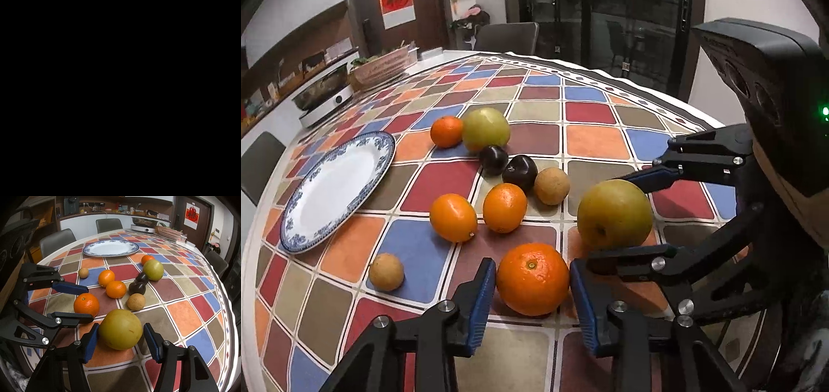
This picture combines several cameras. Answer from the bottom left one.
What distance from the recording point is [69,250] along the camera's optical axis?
344 mm

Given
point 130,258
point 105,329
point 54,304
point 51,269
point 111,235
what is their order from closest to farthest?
point 105,329, point 51,269, point 54,304, point 130,258, point 111,235

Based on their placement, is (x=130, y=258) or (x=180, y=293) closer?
(x=180, y=293)

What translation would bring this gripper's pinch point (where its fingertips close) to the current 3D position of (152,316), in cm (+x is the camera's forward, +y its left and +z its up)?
(1.4, -4.9, 1.0)

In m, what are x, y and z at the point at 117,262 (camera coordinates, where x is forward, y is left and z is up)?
(0.249, 0.014, 0.106)

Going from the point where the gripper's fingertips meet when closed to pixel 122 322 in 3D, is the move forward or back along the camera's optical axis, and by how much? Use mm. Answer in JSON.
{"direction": "back", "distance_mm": 43}

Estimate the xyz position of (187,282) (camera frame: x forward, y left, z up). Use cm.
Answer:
(21.3, -18.8, 5.1)

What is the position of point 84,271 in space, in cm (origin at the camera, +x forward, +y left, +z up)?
(18.6, 8.2, 6.2)

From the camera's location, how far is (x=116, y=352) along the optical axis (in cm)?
10.6

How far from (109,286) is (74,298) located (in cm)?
7.3

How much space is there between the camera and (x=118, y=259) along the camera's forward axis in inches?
10.42

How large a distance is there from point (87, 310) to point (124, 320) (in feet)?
0.18

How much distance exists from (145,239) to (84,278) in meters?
0.51

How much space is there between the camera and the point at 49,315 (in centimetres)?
7.9

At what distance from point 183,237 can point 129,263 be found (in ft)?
2.99

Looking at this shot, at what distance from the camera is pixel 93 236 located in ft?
1.73

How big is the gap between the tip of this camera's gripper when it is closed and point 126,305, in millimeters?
39

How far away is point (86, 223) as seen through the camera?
0.82 metres

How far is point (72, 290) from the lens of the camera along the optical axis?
0.13m

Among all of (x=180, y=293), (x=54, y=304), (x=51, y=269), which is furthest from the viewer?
(x=180, y=293)

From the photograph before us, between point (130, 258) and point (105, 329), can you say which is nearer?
point (105, 329)

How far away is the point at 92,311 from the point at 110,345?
0.05m

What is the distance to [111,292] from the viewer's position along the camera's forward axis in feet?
0.49

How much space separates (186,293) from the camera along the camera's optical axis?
0.18 m

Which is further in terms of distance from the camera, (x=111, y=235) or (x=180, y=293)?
(x=111, y=235)

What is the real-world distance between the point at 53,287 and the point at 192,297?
27.5 cm

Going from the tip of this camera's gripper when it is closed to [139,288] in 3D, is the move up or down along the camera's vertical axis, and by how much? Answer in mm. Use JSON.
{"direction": "up", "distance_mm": 55}
